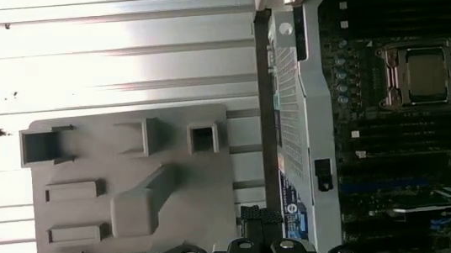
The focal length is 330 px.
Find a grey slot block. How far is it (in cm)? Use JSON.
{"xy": [86, 190], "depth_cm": 35.2}
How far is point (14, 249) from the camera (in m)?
0.364
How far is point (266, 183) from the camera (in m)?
0.357
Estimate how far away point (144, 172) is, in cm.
36.3
